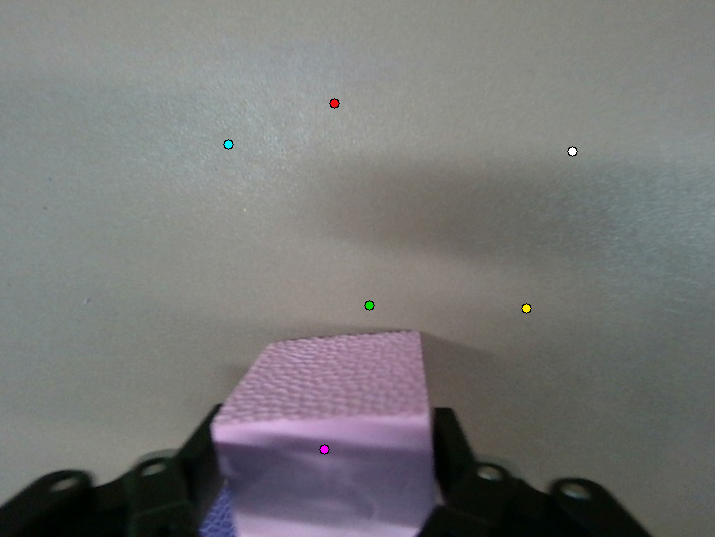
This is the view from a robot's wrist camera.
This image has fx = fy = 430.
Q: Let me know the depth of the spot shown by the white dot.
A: About 14.9 centimeters
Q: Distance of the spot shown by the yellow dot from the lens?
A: About 16.2 centimeters
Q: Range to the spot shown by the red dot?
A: About 15.1 centimeters
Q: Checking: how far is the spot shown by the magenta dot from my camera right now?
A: About 11.3 centimeters
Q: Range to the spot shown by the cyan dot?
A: About 15.7 centimeters
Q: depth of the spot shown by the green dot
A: About 16.7 centimeters
